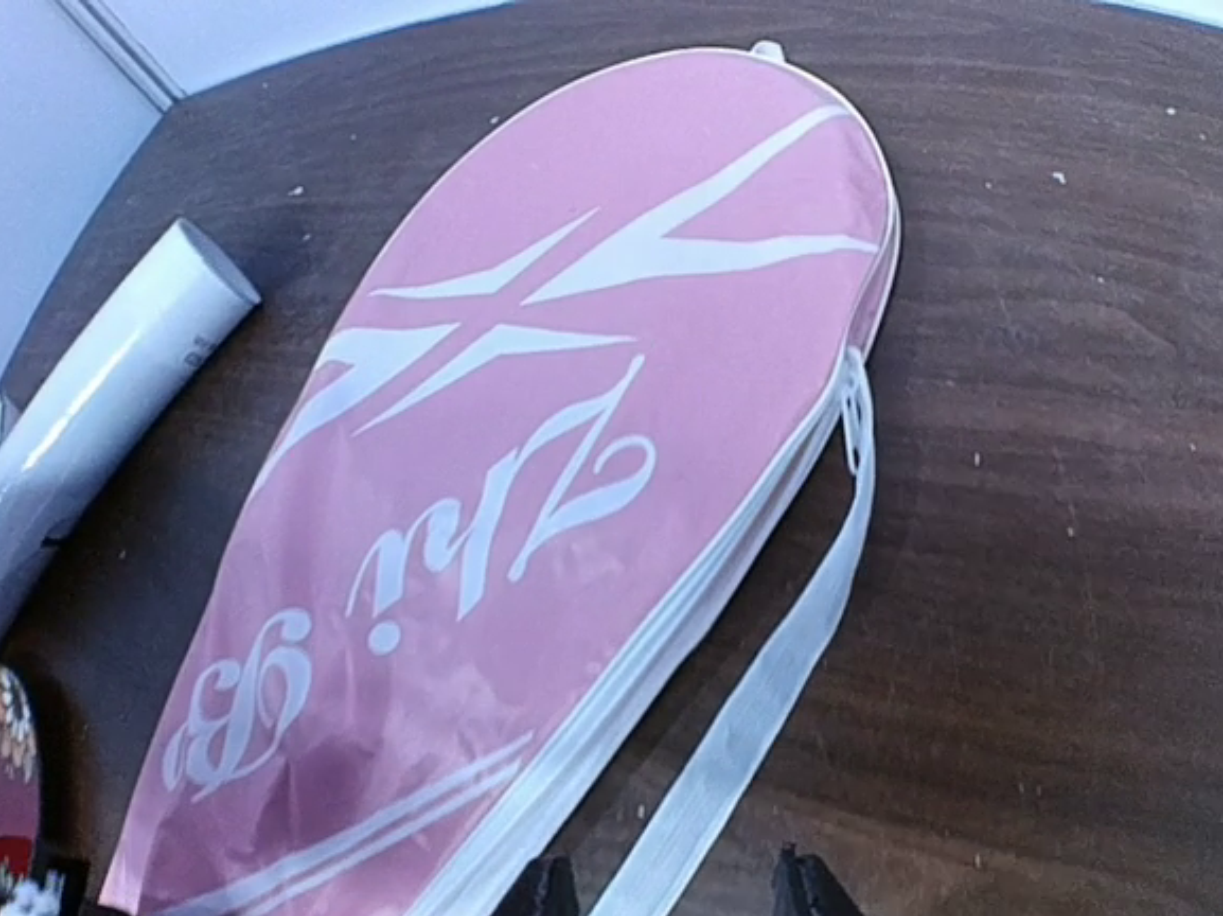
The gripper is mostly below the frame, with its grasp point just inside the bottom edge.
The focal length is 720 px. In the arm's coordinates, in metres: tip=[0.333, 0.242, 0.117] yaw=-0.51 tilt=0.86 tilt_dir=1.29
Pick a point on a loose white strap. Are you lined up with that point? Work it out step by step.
Loose white strap: at (768, 700)
Where the gripper would land if it went straight down: (770, 845)
Error right in the picture ≈ 0.000 m
Error up in the picture ≈ 0.043 m
Picture right, in the arm's axes = (cos(yaw), sin(yaw)) = (cos(-0.51), sin(-0.51)) = (0.873, -0.488)
Picture up, in the arm's axes = (-sin(yaw), cos(yaw)) = (0.488, 0.873)
Move = error right × picture right + error up × picture up = 0.000 × (0.873, -0.488) + 0.043 × (0.488, 0.873) = (0.021, 0.038) m
Target = tip + move = (0.333, 0.242) + (0.021, 0.038) = (0.354, 0.280) m
Length of the move = √(0.021² + 0.038²) = 0.043 m
Lined up (within 0.02 m)? 0.043 ≥ 0.02, so no
